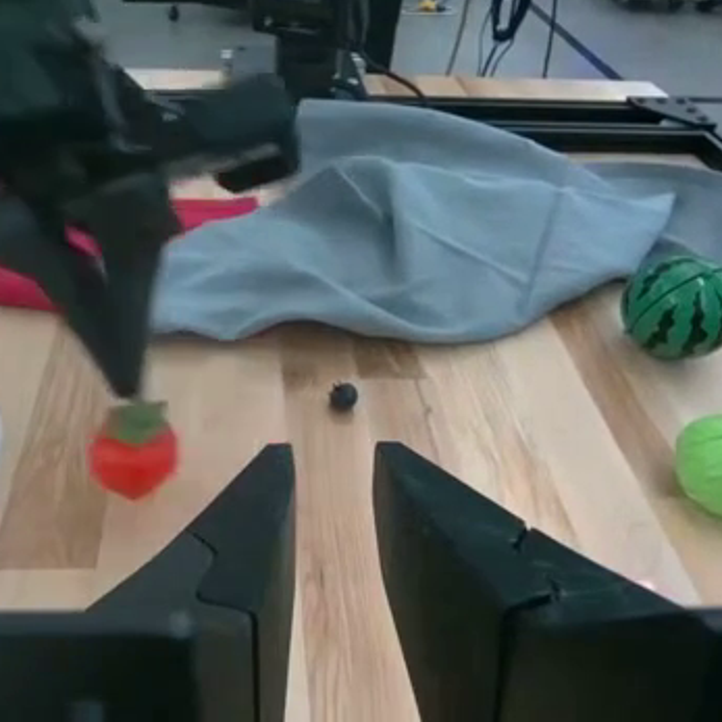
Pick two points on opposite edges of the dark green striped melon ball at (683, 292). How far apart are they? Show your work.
Actual size ≈ 5.7 cm
Opposite edges: (683, 256), (683, 356)
Size in pixels = 356 - 256 = 100 px
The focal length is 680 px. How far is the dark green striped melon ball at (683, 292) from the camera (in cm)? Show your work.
Depth = focal length × actual size / size in pixels = 680 × 5.7 / 100 = 38.8 cm
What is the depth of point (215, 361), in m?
0.390
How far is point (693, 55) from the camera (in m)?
3.517
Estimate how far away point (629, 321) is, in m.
0.400
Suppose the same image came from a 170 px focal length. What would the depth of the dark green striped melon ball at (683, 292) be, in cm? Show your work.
Depth = focal length × actual size / size in pixels = 170 × 5.7 / 100 = 9.7 cm
